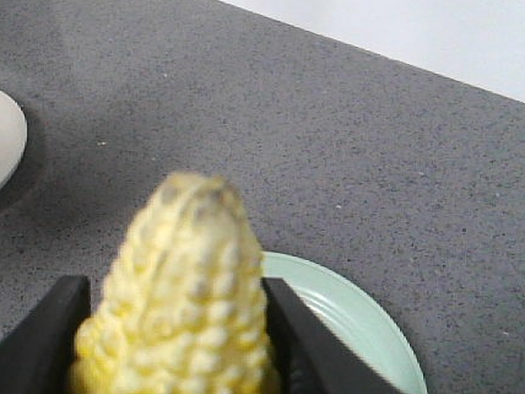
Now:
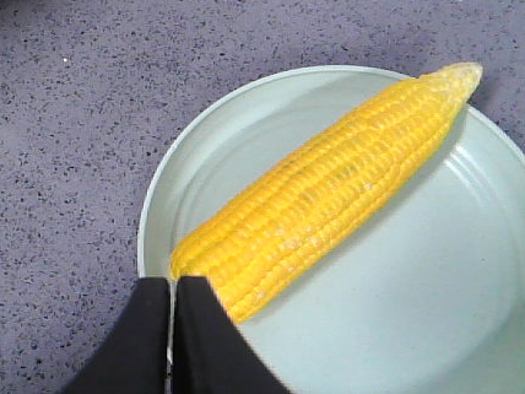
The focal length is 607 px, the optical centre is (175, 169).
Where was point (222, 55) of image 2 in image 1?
hidden
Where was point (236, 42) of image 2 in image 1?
hidden
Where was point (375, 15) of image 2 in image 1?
[280, 217]
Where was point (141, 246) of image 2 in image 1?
hidden
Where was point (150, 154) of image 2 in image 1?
hidden
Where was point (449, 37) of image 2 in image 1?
[333, 233]
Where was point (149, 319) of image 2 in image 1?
on the gripper
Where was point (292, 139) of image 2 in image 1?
hidden
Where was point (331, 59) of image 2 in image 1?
hidden
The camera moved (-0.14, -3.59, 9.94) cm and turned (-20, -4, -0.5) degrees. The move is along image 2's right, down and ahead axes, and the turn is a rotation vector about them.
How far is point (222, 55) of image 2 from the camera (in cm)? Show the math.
In image 1: hidden, so can't triangulate
Depth by eye ≈ 36.0 cm
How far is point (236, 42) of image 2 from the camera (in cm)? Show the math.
In image 1: hidden, so can't triangulate
Depth by eye ≈ 36.3 cm
